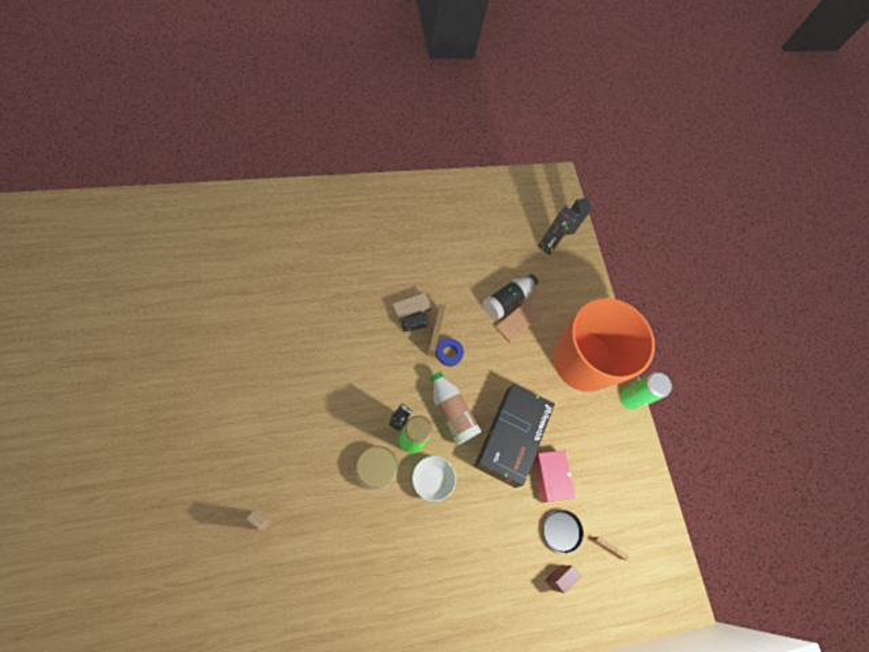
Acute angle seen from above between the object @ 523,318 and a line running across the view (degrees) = 42
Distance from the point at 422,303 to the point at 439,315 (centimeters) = 5.4
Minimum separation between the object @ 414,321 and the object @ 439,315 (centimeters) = 1.4
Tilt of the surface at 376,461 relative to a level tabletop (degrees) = 0
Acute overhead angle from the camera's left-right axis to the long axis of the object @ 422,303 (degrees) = 24
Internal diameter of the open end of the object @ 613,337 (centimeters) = 16.9
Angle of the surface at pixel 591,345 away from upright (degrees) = 90
